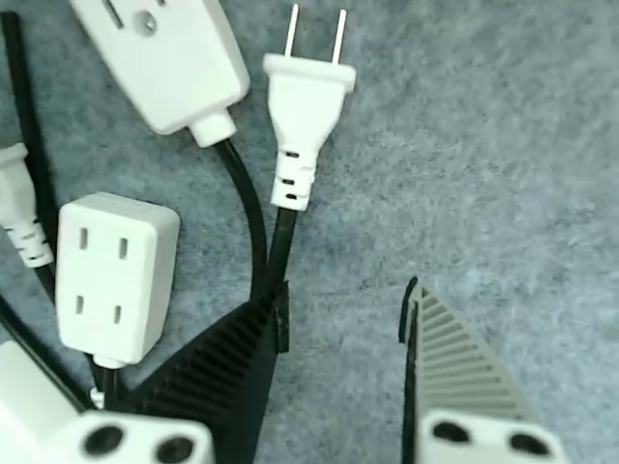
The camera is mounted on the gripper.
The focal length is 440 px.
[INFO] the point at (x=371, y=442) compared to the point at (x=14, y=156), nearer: point at (x=14, y=156)
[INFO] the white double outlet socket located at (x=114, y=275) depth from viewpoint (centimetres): 13.0
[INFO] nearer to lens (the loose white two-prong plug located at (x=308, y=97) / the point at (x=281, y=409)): loose white two-prong plug located at (x=308, y=97)
